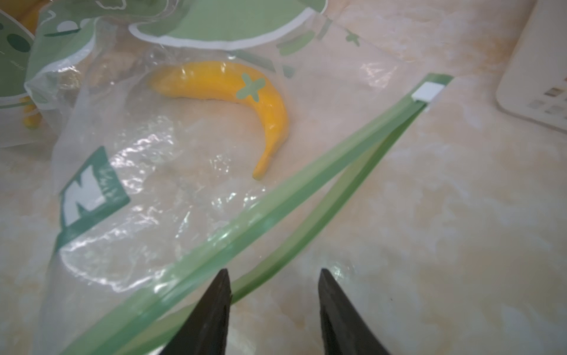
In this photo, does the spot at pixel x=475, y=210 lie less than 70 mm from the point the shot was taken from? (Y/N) N
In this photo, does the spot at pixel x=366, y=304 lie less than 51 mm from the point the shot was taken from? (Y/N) N
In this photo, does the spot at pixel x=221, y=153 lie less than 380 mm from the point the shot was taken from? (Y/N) Y
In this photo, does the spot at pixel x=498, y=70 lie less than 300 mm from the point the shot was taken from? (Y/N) Y
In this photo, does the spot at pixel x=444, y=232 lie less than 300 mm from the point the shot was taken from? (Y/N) Y
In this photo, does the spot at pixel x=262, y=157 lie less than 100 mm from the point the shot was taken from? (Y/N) N
